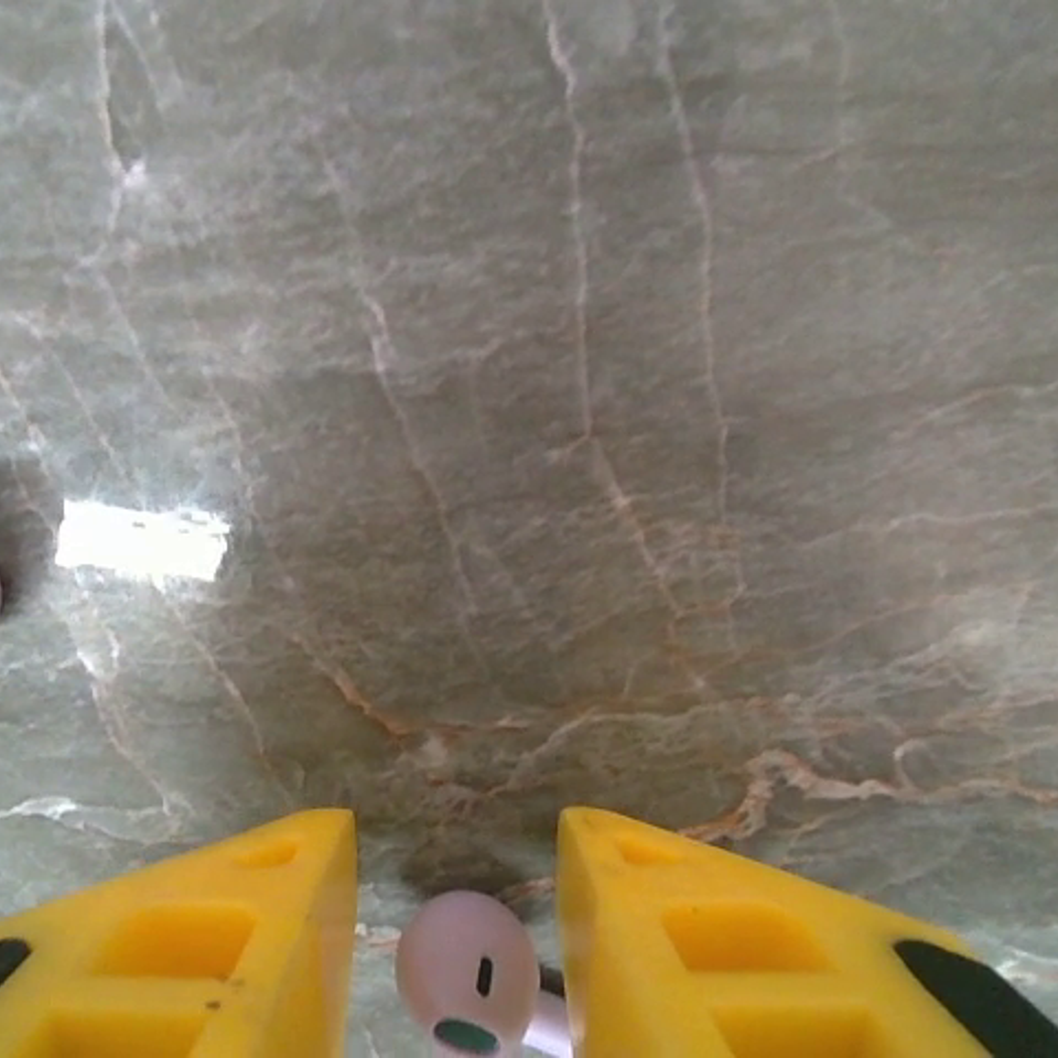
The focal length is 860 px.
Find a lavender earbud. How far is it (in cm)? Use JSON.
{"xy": [468, 964], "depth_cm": 8.6}
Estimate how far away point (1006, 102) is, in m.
0.06
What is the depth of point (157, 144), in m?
0.07
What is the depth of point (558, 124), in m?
0.06
